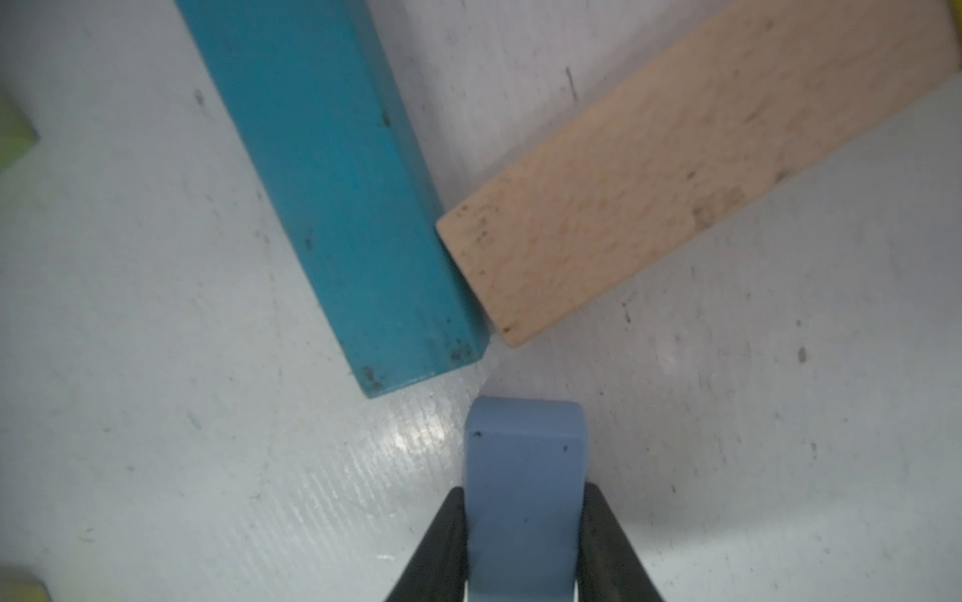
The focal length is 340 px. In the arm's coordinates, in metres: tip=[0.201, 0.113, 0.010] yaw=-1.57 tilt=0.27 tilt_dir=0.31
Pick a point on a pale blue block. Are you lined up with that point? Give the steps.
Pale blue block: at (523, 443)
Where the gripper would land: (513, 504)
Error right in the image ≈ 0.003 m
Error up in the image ≈ 0.026 m
Image right, in the arm's axes = (cos(yaw), sin(yaw)) = (cos(-1.57), sin(-1.57)) = (0.001, -1.000)
Image up, in the arm's axes = (-sin(yaw), cos(yaw)) = (1.000, 0.001)
Move = error right · image right + error up · image up = 0.003 · (0.001, -1.000) + 0.026 · (1.000, 0.001) = (0.026, -0.003) m
New position = tip + move = (0.201, 0.113) + (0.026, -0.003) = (0.227, 0.110) m
Distance to move = √(0.026² + (-0.003)²) = 0.026 m
Lined up (within 0.02 m)? 0.026 ≥ 0.02, so no
